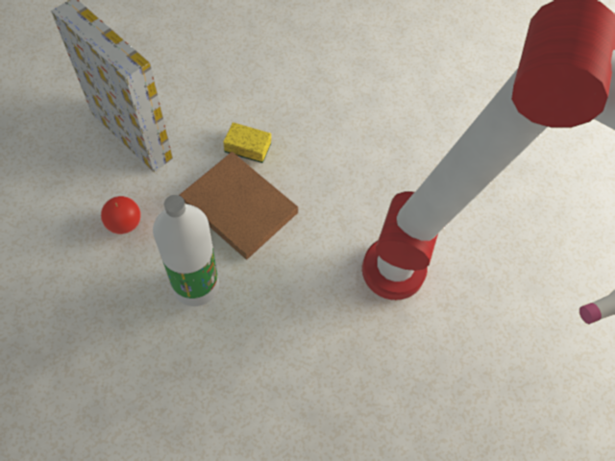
Between the sponge at pixel (x=247, y=142) and the bottle at pixel (x=186, y=252), the one lying at greater depth is the sponge.
The range from the camera to the surface at (x=370, y=166) is 1.36 m.
Judging by eye, the box at pixel (x=114, y=83) is 1.12 m from the camera.
The distance from the bottle at pixel (x=186, y=252) to the sponge at pixel (x=247, y=142) is 0.41 m.
